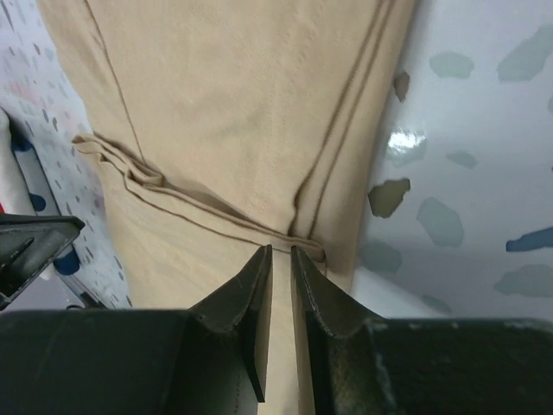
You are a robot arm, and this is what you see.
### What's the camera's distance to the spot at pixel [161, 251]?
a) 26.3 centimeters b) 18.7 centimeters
a

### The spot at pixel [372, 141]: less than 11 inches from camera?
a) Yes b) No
a

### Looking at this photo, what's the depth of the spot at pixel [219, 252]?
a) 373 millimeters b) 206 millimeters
b

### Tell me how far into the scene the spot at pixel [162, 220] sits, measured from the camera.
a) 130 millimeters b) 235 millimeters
b

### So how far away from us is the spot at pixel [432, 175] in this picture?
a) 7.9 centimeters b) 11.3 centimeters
b

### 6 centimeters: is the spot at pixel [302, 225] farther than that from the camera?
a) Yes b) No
a

